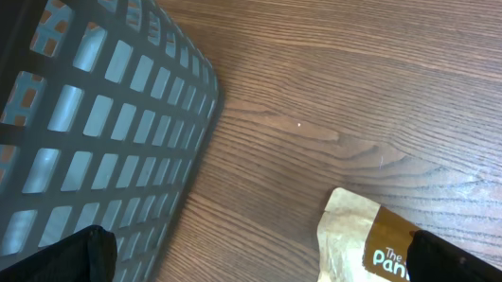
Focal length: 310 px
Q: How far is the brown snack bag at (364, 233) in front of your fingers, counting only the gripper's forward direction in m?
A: 0.127 meters.
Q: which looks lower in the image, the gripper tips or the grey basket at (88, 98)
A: The gripper tips.
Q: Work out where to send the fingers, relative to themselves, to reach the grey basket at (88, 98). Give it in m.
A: Left by 0.098 meters, up by 0.013 meters, forward by 0.098 meters.
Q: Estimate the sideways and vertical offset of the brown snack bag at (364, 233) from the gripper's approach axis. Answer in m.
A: Right by 0.091 meters, down by 0.117 meters.
